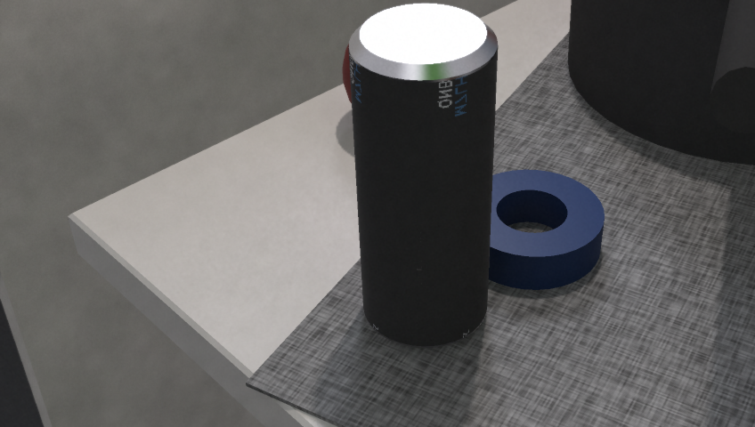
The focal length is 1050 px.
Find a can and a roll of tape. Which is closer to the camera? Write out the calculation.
Can: at (424, 170), depth: about 37.5 cm
Roll of tape: at (547, 250), depth: about 45.2 cm
Comparison: 37.5 < 45.2
Answer: can
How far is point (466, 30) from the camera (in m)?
0.371
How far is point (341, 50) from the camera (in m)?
0.756
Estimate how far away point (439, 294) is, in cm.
41.2
